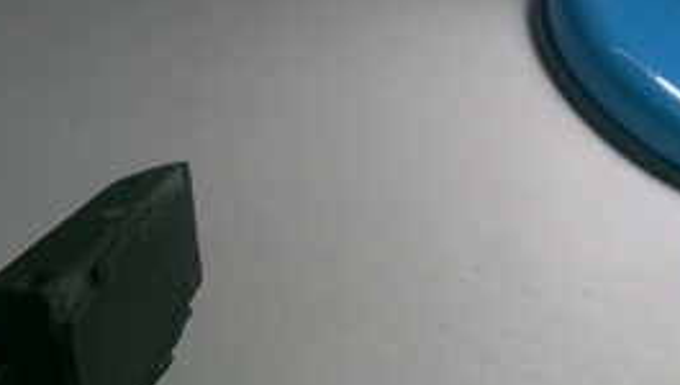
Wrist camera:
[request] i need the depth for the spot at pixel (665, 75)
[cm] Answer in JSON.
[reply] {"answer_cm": 17.8}
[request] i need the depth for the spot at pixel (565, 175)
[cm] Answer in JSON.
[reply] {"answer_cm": 17.6}
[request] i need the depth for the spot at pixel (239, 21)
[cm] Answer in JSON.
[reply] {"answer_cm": 18.6}
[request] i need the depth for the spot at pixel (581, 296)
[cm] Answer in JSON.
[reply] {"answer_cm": 15.2}
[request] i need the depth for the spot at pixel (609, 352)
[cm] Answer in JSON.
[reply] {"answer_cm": 14.4}
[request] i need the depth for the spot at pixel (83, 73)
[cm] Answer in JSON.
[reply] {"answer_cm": 16.3}
